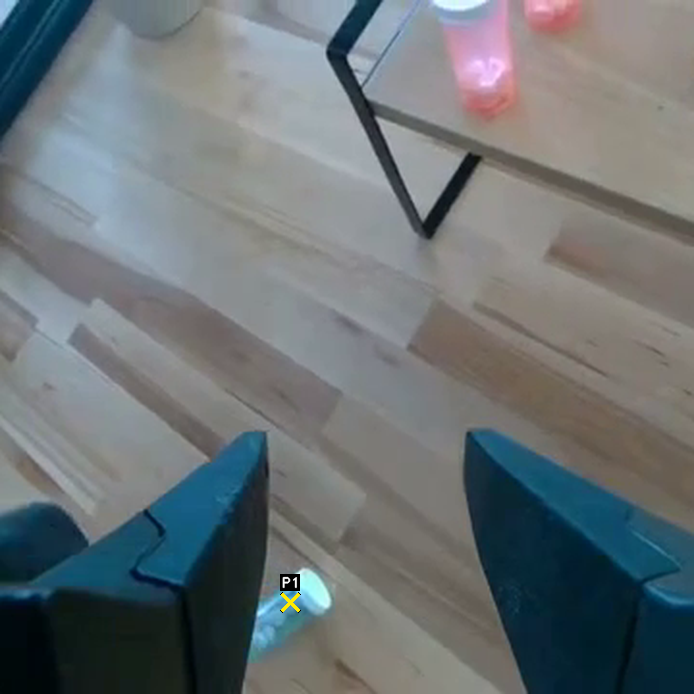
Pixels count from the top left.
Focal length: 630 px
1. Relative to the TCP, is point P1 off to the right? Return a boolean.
False
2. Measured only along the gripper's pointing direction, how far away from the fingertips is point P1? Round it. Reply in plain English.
Approx. 20 centimeters.
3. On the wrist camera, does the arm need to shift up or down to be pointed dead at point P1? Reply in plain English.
It's down.
